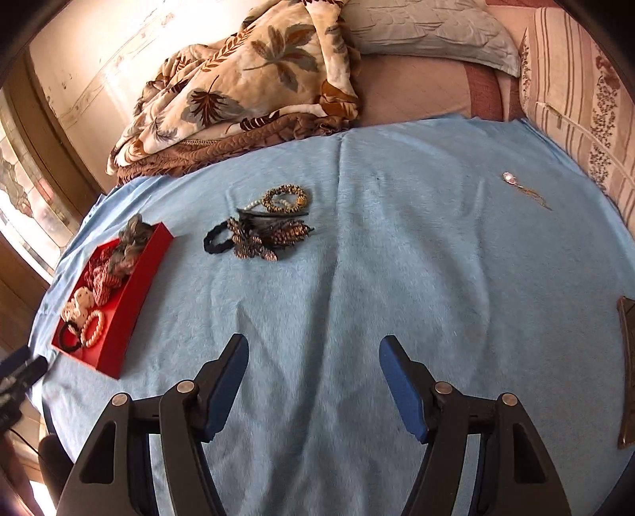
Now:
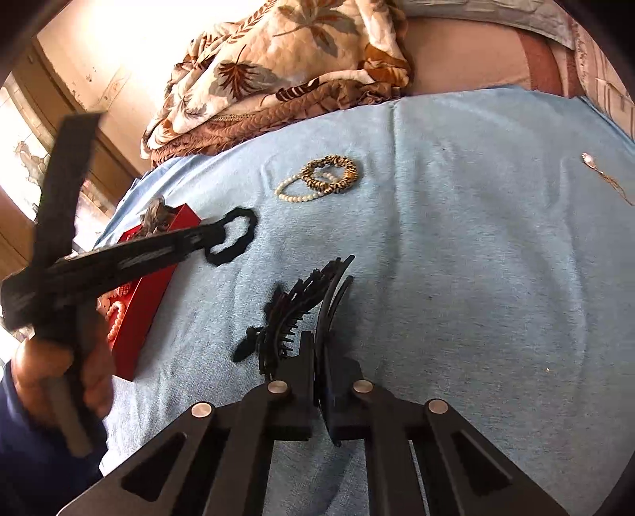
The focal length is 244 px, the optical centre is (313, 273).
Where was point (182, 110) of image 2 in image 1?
[153, 131]
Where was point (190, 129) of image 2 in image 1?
[159, 150]
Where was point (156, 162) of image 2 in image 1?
[122, 179]
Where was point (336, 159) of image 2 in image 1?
[290, 188]
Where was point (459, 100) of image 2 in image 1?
[400, 132]
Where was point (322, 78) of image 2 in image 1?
[282, 111]
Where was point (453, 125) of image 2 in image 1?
[389, 156]
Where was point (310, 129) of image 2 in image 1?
[268, 158]
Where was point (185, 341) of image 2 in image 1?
[170, 337]
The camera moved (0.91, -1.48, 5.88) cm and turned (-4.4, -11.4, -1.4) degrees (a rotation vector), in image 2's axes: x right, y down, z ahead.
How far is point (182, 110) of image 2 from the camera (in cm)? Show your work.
In image 1: (153, 131)
Lens distortion: too large to triangulate
Depth by eye ≈ 41.7 cm
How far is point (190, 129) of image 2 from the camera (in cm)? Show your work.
In image 1: (159, 150)
Lens distortion: too large to triangulate
Depth by eye ≈ 46.5 cm
